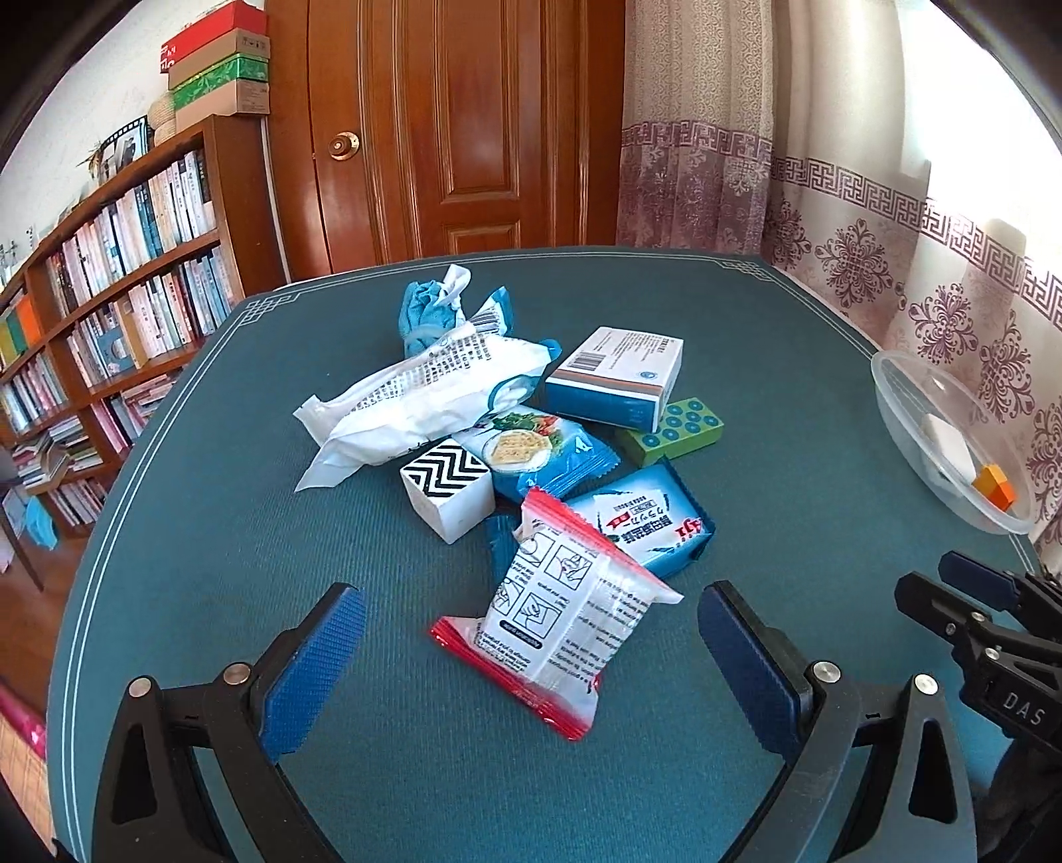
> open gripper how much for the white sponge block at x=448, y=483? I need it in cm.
Looks like 3.7 cm.
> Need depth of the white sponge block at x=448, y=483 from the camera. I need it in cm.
17.2 cm from the camera.
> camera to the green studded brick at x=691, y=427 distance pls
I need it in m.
Around 0.221 m.
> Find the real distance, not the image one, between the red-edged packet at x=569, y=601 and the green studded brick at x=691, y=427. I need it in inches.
Just about 5.6 in.
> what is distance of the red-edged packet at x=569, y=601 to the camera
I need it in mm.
It's roughly 124 mm from the lens.
